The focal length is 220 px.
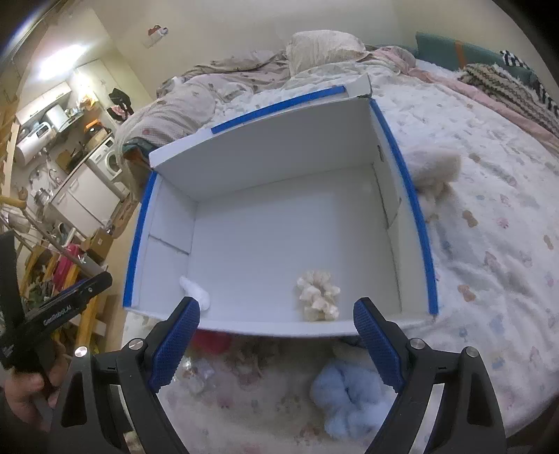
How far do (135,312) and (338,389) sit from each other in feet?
0.800

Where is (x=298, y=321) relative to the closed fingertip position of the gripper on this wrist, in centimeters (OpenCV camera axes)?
(2.4, 6.2, 12.4)

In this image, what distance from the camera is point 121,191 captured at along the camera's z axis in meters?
2.276

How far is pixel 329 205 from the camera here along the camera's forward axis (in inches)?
11.60

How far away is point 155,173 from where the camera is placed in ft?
0.986

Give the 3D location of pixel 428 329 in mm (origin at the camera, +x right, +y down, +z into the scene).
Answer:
(168, 98, 182)

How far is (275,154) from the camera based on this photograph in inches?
11.21

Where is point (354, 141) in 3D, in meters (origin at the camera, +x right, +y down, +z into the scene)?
(0.102, -0.133, 0.252)

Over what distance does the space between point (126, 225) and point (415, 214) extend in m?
2.381

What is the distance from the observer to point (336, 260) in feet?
0.870

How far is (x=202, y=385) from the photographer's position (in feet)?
0.773

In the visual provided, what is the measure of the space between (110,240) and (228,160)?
2224 millimetres

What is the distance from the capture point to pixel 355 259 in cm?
25.7

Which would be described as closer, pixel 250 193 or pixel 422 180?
pixel 422 180

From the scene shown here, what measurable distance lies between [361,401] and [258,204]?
0.306 meters

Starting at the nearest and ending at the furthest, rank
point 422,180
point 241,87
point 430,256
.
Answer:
point 430,256 < point 422,180 < point 241,87

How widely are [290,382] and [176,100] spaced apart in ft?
3.112

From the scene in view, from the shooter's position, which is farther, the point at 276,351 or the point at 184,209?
the point at 184,209

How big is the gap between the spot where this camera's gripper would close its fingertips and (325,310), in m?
0.112

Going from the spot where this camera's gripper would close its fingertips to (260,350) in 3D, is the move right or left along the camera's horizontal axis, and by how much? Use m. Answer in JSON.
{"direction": "left", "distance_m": 0.023}

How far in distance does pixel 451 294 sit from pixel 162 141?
2.509 feet

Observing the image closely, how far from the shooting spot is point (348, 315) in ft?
0.771

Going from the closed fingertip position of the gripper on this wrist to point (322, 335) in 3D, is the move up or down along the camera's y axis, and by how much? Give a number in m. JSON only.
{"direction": "down", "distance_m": 0.028}

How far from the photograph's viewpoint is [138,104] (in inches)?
95.36

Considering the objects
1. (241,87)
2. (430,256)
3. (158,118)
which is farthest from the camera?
(241,87)

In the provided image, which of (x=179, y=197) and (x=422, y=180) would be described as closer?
(x=422, y=180)

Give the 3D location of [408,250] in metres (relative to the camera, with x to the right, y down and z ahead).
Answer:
(0.119, 0.008, 0.171)
